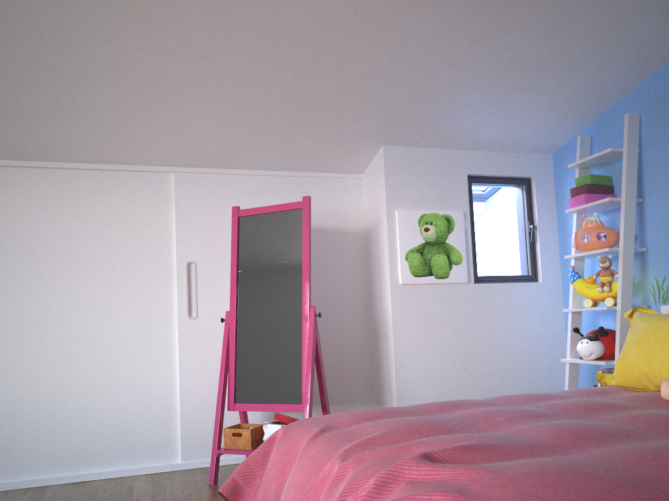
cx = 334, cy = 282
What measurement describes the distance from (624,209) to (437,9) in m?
1.47

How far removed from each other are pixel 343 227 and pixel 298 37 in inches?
56.5

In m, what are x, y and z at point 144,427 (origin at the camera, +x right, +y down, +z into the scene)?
(-1.08, 0.82, 3.28)

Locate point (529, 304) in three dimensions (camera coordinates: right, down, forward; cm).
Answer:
(124, 14, 367)

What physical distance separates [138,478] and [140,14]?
2318 millimetres

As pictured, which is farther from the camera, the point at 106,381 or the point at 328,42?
the point at 106,381

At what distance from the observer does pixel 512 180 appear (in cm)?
377

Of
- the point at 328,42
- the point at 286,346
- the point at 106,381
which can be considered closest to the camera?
the point at 328,42

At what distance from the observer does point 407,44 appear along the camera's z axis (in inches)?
103

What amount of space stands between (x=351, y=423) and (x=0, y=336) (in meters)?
2.17

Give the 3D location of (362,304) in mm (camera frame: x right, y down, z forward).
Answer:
(179, 146, 3720)

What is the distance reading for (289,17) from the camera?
237 cm

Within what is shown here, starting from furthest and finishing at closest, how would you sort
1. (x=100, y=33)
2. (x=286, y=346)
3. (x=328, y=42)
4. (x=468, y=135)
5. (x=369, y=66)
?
(x=468, y=135), (x=286, y=346), (x=369, y=66), (x=328, y=42), (x=100, y=33)

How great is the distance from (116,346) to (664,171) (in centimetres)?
310

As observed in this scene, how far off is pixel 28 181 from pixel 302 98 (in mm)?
1602

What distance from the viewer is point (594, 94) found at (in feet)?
10.5

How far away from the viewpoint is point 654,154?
10.0ft

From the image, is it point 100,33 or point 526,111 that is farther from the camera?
point 526,111

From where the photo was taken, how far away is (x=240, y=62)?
2.61m

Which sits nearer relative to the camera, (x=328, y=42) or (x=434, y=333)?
(x=328, y=42)

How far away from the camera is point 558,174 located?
377cm

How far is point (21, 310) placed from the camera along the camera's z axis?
124 inches

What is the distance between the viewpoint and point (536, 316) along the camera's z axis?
368 cm
